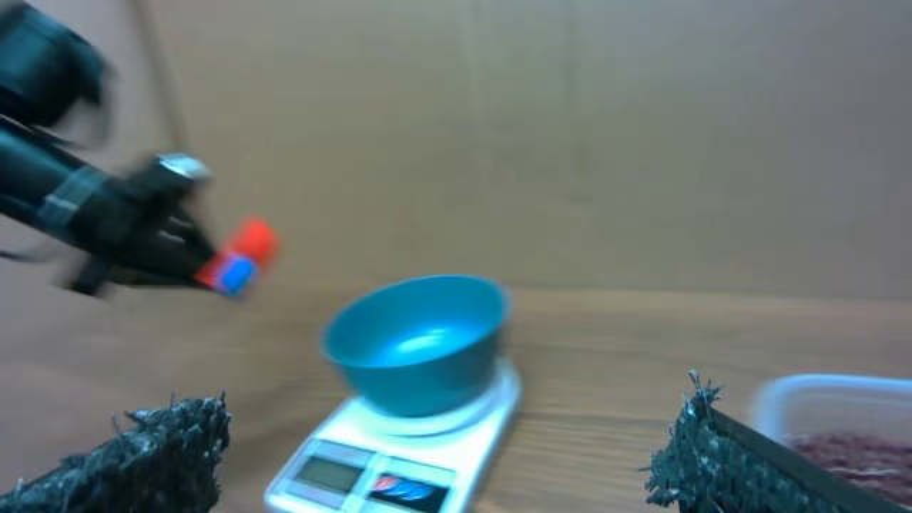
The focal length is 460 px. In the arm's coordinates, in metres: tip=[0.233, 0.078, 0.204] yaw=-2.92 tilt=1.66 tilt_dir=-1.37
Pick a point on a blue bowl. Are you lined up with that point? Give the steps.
Blue bowl: pixel (413, 337)
Going straight down, the gripper lands: below the image
Error right in the image ≈ -0.069 m
Error up in the image ≈ 0.353 m
Image right, in the arm's axes = (cos(yaw), sin(yaw)) = (cos(-2.92), sin(-2.92)) = (-0.976, -0.220)
Image up, in the arm's axes = (-sin(yaw), cos(yaw)) = (0.220, -0.976)
Move = error right × image right + error up × image up = -0.069 × (-0.976, -0.220) + 0.353 × (0.220, -0.976) = (0.145, -0.329) m
Goal = tip + move = (0.233, 0.078) + (0.145, -0.329) = (0.378, -0.251) m
Length of the move = √(0.145² + (-0.329)²) = 0.360 m
Lined up (within 0.02 m)? 0.360 ≥ 0.02, so no
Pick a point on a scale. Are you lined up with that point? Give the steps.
Scale: pixel (378, 462)
Going straight down, the gripper lands: below the image
Error right in the image ≈ -0.092 m
Error up in the image ≈ 0.210 m
Image right, in the arm's axes = (cos(yaw), sin(yaw)) = (cos(-2.92), sin(-2.92)) = (-0.976, -0.220)
Image up, in the arm's axes = (-sin(yaw), cos(yaw)) = (0.220, -0.976)
Move = error right × image right + error up × image up = -0.092 × (-0.976, -0.220) + 0.210 × (0.220, -0.976) = (0.136, -0.185) m
Goal = tip + move = (0.233, 0.078) + (0.136, -0.185) = (0.369, -0.107) m
Length of the move = √(0.136² + (-0.185)²) = 0.230 m
Lined up (within 0.02 m)? 0.230 ≥ 0.02, so no
